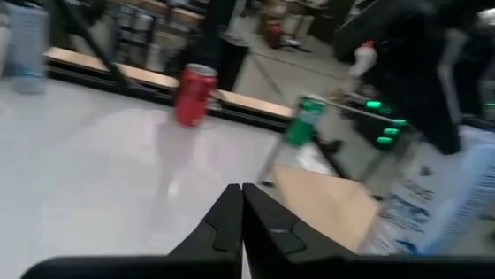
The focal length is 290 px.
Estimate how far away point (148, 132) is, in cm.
56.7
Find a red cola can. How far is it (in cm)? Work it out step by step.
Position in the image: (199, 79)
Edge pixels: (185, 125), (203, 66)
Span in the image = sqrt((203 - 185)^2 + (125 - 66)^2) = 62 px
Actual span ≈ 12.9 cm
Depth = focal length * actual span / span in the image = 290 * 12.9 / 62 = 60.3 cm
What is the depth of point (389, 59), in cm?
20.6
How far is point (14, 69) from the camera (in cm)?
51.8
